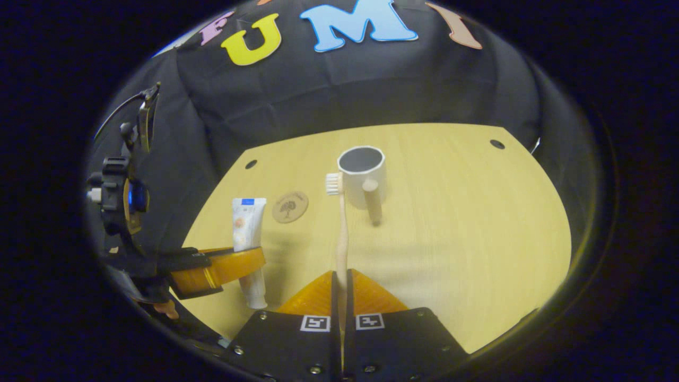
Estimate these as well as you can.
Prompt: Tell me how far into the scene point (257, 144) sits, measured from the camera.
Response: 76.6 cm

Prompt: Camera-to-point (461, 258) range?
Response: 19.8 cm

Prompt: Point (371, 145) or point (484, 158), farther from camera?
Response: point (371, 145)

